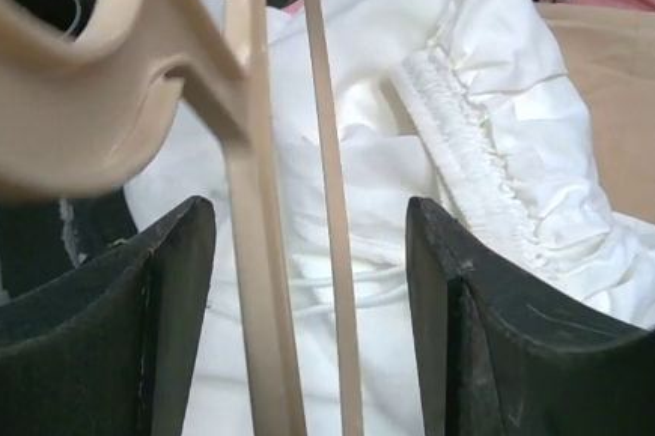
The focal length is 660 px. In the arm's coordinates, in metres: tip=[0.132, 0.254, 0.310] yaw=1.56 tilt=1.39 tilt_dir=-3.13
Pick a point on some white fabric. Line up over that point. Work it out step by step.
White fabric: pixel (449, 69)
Going straight down, the gripper lands at: (369, 386)
Gap right in the picture ≈ 0.058 m
Gap up in the picture ≈ 0.175 m
Picture right, in the arm's axes = (cos(yaw), sin(yaw)) = (cos(1.56), sin(1.56)) = (0.011, 1.000)
Picture up, in the arm's axes = (-sin(yaw), cos(yaw)) = (-1.000, 0.011)
Move = gap right * picture right + gap up * picture up = 0.058 * (0.011, 1.000) + 0.175 * (-1.000, 0.011) = (-0.174, 0.060) m
Target = tip + move = (0.132, 0.254) + (-0.174, 0.060) = (-0.042, 0.314) m
Length of the move = sqrt((-0.174)^2 + 0.060^2) = 0.184 m
Lined up before moving (within 0.02 m)? 0.184 >= 0.02, so no
